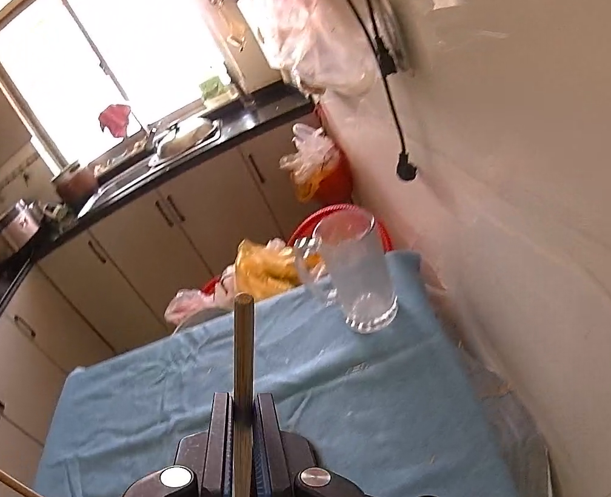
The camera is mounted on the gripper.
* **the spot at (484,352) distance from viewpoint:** 2 ft
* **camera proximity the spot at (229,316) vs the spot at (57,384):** The spot at (229,316)
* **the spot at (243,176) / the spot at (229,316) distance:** 3 ft
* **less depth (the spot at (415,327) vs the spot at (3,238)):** The spot at (415,327)
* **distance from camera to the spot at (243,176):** 5 ft
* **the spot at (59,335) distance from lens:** 5 ft
